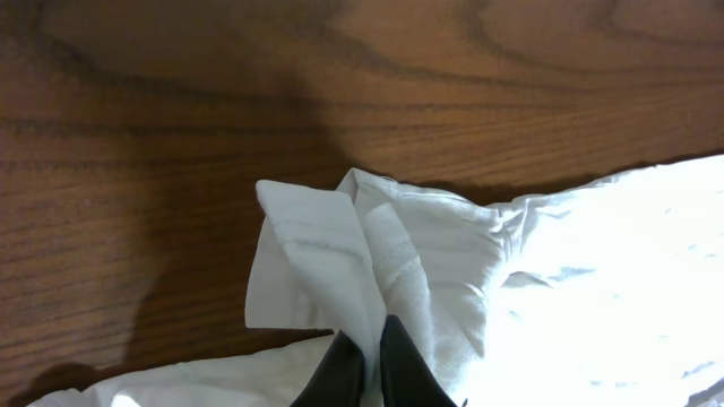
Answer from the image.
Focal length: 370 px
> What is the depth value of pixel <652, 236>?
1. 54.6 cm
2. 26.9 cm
2
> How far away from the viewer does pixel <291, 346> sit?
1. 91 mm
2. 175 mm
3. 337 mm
2
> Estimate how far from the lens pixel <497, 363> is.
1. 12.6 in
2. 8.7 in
2
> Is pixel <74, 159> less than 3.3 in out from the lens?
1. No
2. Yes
1
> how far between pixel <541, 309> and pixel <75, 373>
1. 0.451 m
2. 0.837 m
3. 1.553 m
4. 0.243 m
4
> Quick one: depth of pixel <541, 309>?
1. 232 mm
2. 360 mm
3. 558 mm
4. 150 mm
1
